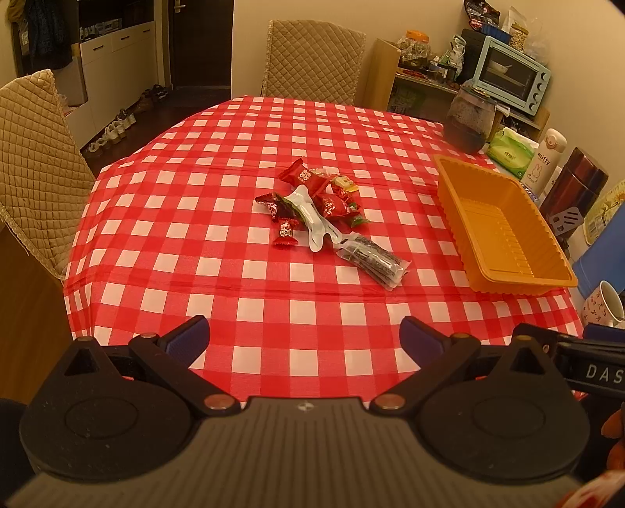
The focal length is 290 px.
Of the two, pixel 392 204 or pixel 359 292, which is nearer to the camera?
pixel 359 292

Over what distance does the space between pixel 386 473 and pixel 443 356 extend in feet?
0.158

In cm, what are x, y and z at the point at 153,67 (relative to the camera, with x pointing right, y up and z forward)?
(-158.4, 187.4, 232.9)

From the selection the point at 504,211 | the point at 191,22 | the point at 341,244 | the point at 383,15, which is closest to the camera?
the point at 341,244

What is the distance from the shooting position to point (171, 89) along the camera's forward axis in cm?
267.0

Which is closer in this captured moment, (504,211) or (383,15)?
(504,211)

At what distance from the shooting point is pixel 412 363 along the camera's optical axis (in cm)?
27.4

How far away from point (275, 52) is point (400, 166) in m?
0.912

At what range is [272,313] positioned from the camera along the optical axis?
298 millimetres

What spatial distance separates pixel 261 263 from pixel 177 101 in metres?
2.883

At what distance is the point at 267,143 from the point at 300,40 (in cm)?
85.6

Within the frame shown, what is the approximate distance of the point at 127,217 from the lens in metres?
0.367

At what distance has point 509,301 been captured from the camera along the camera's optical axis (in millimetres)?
337

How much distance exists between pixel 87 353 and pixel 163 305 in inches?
9.14

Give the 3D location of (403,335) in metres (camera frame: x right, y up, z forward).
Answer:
(0.048, -0.043, 0.130)

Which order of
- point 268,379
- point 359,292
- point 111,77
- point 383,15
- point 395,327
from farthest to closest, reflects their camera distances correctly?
point 111,77 > point 383,15 > point 359,292 > point 395,327 > point 268,379

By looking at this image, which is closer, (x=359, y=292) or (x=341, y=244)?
(x=359, y=292)

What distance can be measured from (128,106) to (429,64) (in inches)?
98.46

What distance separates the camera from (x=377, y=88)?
46.01 inches

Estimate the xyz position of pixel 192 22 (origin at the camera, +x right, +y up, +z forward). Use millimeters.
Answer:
(-1166, 2331, 2195)

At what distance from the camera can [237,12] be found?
1081 mm

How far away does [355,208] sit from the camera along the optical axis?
0.413 metres

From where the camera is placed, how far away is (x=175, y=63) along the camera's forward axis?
2.528 metres
